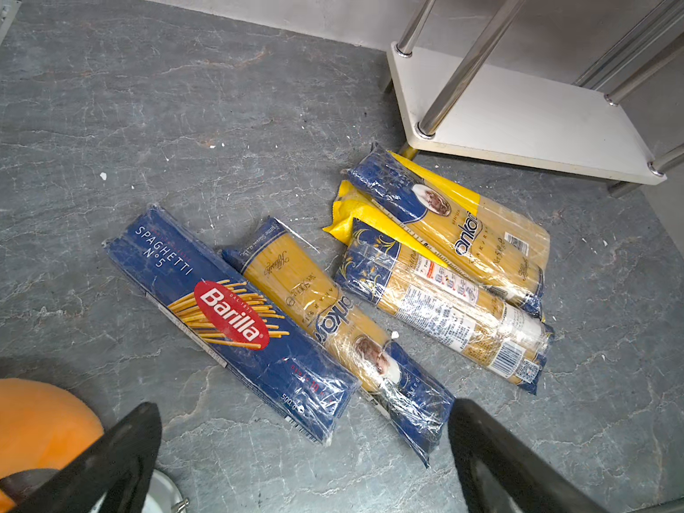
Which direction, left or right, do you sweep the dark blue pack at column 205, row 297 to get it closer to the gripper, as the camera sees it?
Right.
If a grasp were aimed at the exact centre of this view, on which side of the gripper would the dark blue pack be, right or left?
Left.
